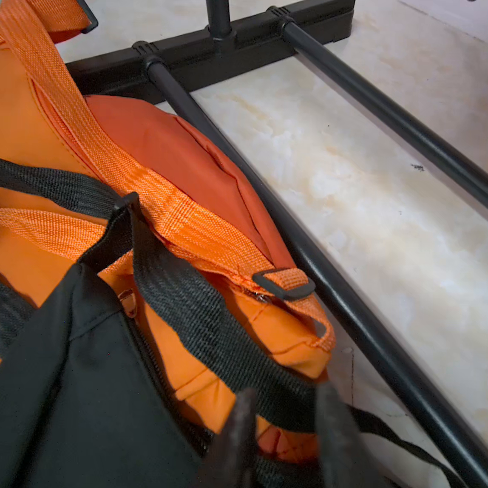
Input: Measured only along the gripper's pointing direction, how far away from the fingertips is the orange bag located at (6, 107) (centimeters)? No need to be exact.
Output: That'd be 14 centimeters.
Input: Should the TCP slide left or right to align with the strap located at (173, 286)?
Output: Easy: left.
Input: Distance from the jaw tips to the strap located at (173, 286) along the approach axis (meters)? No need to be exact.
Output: Approx. 0.04 meters.
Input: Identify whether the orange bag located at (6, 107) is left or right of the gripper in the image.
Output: For the orange bag located at (6, 107), it's left.
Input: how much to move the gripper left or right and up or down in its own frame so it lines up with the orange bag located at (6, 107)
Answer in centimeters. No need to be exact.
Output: It's 18 centimeters left and 8 centimeters up in the gripper's frame.
